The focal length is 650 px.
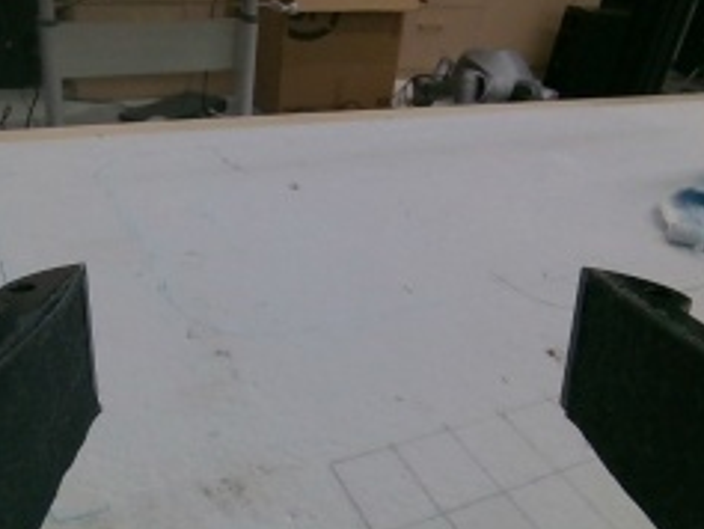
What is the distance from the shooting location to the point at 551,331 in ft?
0.795

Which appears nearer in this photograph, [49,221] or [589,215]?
[49,221]

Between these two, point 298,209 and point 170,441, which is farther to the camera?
point 298,209

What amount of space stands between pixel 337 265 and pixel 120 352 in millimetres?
99

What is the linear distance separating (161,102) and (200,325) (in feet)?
7.379

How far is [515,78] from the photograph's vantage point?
2.509 metres

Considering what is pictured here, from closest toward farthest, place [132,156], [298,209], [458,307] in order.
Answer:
[458,307]
[298,209]
[132,156]

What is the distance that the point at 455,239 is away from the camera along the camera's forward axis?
0.297 m

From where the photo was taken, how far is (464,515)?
162mm

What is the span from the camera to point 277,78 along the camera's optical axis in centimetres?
234.8

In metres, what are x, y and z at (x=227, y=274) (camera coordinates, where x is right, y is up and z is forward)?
(-0.048, -0.004, 0.244)

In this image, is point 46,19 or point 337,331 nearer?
point 337,331

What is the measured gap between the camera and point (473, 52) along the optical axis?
262.6 centimetres

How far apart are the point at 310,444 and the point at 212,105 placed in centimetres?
222.5

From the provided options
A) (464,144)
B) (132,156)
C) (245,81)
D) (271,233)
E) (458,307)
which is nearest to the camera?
(458,307)

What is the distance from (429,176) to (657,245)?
0.115 meters

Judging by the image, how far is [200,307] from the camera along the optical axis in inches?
8.70

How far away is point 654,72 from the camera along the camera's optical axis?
1.485 metres

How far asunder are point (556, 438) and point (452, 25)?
115.96 inches

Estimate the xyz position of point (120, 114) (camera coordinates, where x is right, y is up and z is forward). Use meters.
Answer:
(-0.813, 0.528, 2.173)

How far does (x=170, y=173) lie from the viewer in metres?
0.320

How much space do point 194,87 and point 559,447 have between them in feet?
7.647

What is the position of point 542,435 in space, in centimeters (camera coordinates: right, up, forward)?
(5.4, -4.9, 19.3)
